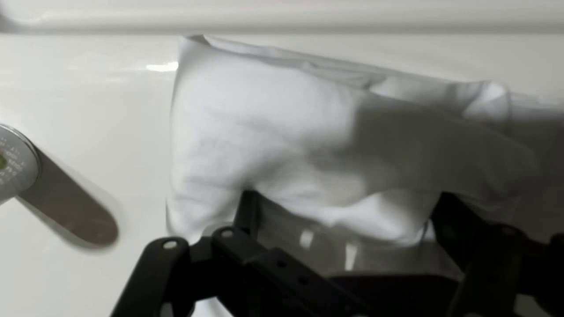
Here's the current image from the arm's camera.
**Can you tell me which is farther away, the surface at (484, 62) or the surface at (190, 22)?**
The surface at (190, 22)

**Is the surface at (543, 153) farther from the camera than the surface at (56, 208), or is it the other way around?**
The surface at (56, 208)

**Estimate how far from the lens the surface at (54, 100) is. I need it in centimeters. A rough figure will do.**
~17 centimetres

